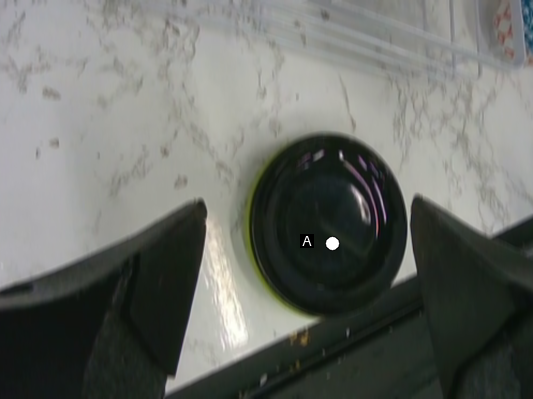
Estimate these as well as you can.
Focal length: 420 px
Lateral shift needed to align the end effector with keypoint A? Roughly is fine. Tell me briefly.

Roughly 2 centimeters right.

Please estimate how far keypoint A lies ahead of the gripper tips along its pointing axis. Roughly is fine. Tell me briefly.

About 9 centimeters.

